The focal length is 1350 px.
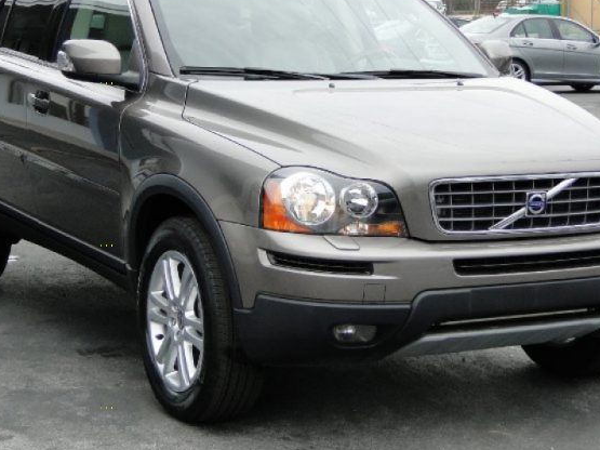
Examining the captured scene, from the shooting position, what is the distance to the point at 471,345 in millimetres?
4712

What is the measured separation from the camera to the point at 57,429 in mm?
4997

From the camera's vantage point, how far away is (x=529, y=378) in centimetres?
582

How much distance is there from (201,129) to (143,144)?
37cm

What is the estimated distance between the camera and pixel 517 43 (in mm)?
24797

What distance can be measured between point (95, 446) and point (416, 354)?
46.5 inches

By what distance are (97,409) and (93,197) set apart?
1.03 metres

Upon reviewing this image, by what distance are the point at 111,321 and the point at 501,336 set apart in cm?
263

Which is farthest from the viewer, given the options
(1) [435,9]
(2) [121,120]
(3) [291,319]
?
(1) [435,9]

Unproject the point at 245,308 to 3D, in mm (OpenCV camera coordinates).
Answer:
(-185, 286, 4633)

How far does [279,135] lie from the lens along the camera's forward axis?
486cm

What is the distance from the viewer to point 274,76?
5.53 metres

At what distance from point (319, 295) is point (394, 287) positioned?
0.82ft

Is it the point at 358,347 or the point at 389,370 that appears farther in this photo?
the point at 389,370

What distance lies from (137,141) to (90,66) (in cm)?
40

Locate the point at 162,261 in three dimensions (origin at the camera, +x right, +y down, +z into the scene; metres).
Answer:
(-0.52, 0.14, 5.16)

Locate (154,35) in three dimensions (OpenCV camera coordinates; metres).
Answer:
(-0.61, -0.79, 5.61)

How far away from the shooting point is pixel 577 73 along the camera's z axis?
2533 centimetres

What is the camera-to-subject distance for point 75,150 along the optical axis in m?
5.97

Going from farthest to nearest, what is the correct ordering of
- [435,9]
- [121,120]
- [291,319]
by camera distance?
[435,9] → [121,120] → [291,319]

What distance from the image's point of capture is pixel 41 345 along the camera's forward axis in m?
6.29

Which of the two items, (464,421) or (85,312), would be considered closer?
(464,421)

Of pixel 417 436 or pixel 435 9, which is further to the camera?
pixel 435 9
